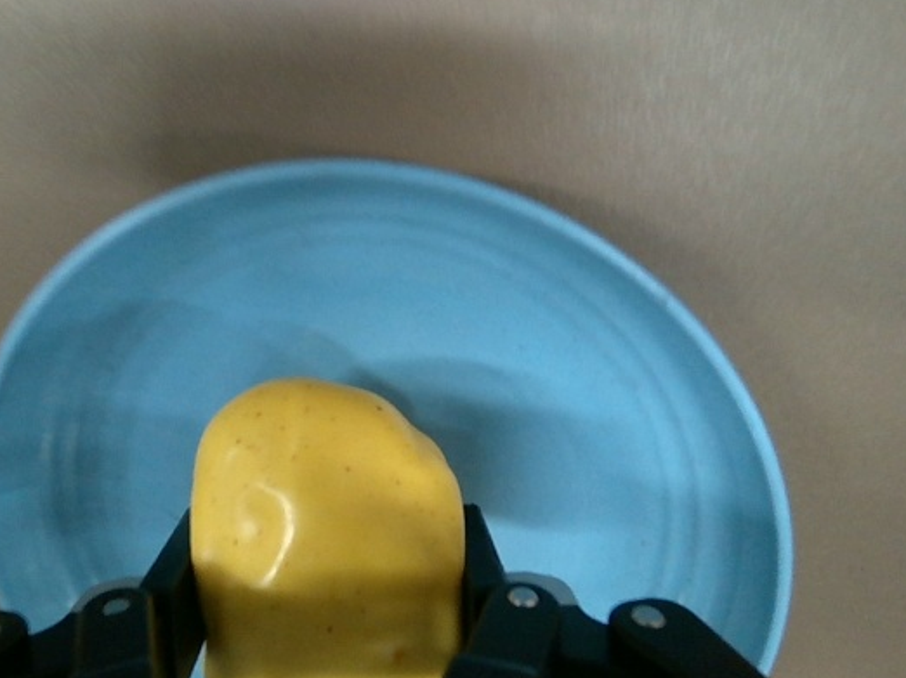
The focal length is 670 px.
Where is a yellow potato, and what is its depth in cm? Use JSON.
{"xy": [327, 508], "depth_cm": 12.9}
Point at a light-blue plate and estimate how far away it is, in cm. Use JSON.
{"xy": [589, 415], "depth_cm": 16.7}
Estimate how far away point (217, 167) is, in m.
0.17
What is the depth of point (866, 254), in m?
0.15
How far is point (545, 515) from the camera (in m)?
0.18
